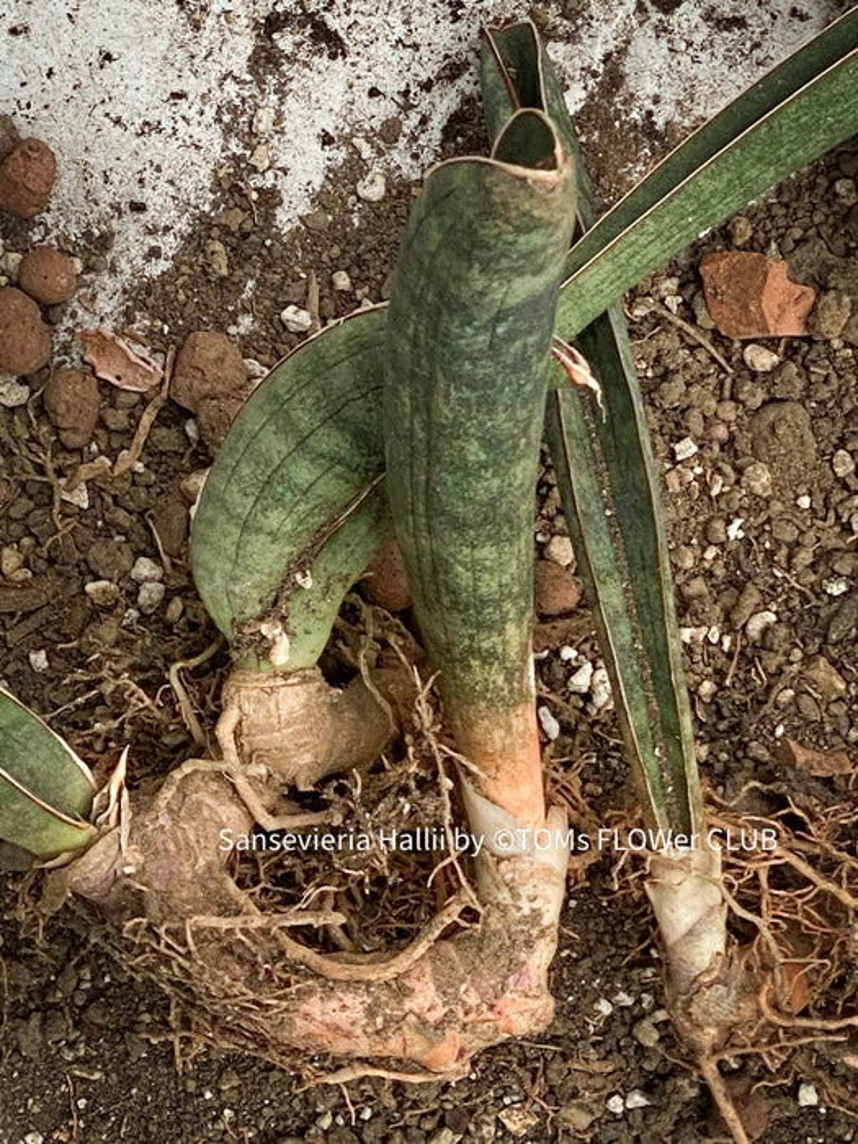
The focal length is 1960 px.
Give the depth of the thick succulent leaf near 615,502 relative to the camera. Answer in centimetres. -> That's 42.3 cm.
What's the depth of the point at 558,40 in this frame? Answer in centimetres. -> I'd say 47.3 cm.
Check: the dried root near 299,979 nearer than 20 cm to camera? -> no
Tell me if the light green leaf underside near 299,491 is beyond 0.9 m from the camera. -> no
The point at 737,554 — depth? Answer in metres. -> Roughly 0.474 m from the viewpoint.
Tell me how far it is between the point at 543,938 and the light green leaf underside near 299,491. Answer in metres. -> Best guess: 0.113 m.
